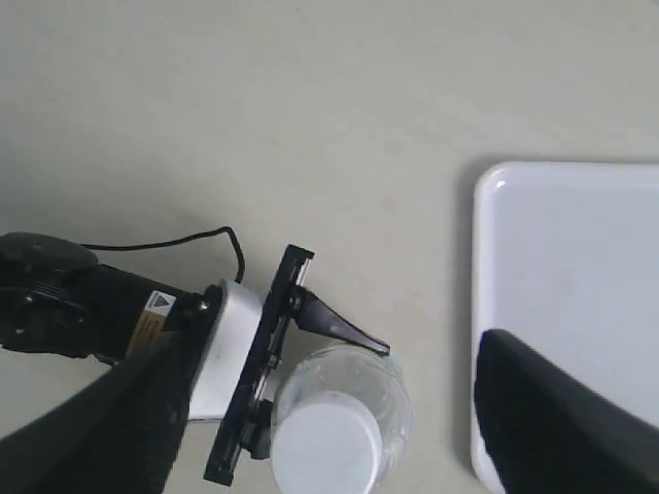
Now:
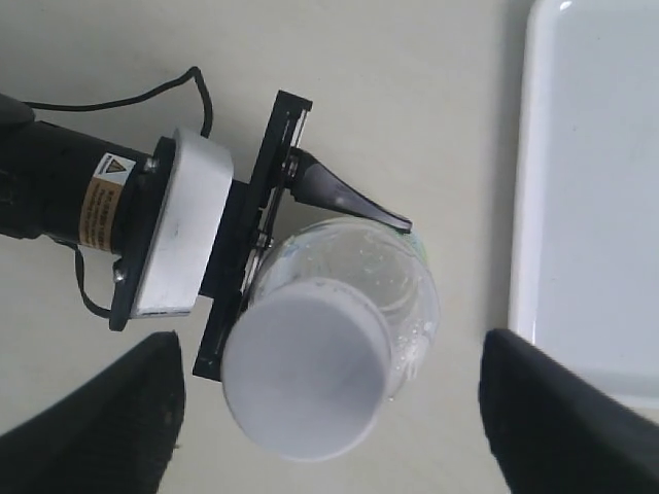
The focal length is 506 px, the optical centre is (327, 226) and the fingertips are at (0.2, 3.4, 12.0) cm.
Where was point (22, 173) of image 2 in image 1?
[88, 306]
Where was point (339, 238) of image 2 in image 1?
[340, 362]
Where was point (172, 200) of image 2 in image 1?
[218, 332]
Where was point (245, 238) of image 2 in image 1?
[260, 359]
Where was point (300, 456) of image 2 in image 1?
out of view
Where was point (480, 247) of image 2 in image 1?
[444, 368]
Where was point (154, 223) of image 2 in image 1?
[202, 349]
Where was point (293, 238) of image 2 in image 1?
[305, 361]
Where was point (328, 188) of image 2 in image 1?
[325, 319]
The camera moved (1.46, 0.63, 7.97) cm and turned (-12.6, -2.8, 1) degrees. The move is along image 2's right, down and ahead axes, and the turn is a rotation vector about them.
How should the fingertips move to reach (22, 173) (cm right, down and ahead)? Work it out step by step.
In image 1: (88, 306)
Lens distortion: small
Without the rotation = (88, 306) rotated by (12.6, 2.8, -1) degrees = (120, 197)
Parallax in x = 120 − 22 = 98 px
Pixels from centre = 120 − 327 = -207 px
Depth = (focal length × move right − pixels from centre × move ahead) / parallax = (506 × 1.46 − (-207) × 7.97) / 98 = (738.76 − (-1649.79)) / 98 = 2388.55 / 98 = 24.4 cm
Right of the camera = (x − centre x) × depth / focal length = (22 − 327) × 24.4 / 506 = -14.7 cm
Down from the camera = (y − centre y) × depth / focal length = (173 − 226) × 24.4 / 506 = -2.6 cm
Offset = (right, down, depth) − fingertips = (-14.7, -2.6, 24.4) − (0.2, 3.4, 12.0) = (-14.9, -6.0, 12.4) cm
Between the fingers? no
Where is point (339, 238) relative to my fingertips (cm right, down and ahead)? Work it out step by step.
In image 1: (340, 362)
Lens distortion: small
Without the rotation = (340, 362) rotated by (12.6, 2.8, -1) degrees = (365, 247)
Parallax in x = 365 − 339 = 26 px
Pixels from centre = 365 − 327 = 38 px
Depth = (focal length × move right − pixels from centre × move ahead) / parallax = (506 × 1.46 − 38 × 7.97) / 26 = (738.76 − 302.86) / 26 = 435.9 / 26 = 16.8 cm
Right of the camera = (x − centre x) × depth / focal length = (339 − 327) × 16.8 / 506 = 0.4 cm
Down from the camera = (y − centre y) × depth / focal length = (238 − 226) × 16.8 / 506 = 0.4 cm
Offset = (right, down, depth) − fingertips = (0.4, 0.4, 16.8) − (0.2, 3.4, 12.0) = (0.2, -3.0, 4.8) cm
Between the fingers? no
